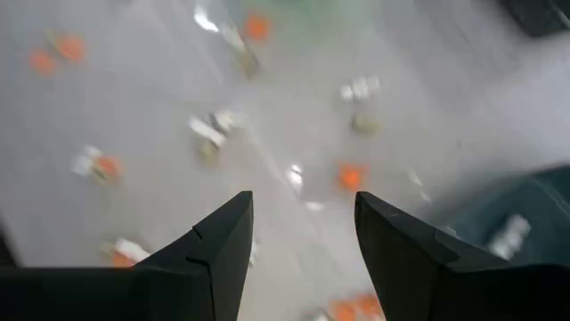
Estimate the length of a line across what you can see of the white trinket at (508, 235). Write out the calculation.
Actual size ≈ 2.2 cm
Edge pixels: (500, 229), (521, 246)
Size in the image = sqrt((521 - 500)^2 + (246 - 229)^2) = 27 px
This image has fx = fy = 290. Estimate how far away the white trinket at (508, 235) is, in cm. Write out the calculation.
Distance from the camera = focal length * actual size / size in the image = 290 * 2.2 / 27 = 23.6 cm
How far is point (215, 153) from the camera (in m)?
0.29
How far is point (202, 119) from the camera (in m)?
0.29
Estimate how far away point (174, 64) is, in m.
0.30
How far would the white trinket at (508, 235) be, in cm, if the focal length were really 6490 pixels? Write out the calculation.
Distance from the camera = focal length * actual size / size in the image = 6490 * 2.2 / 27 = 528.8 cm
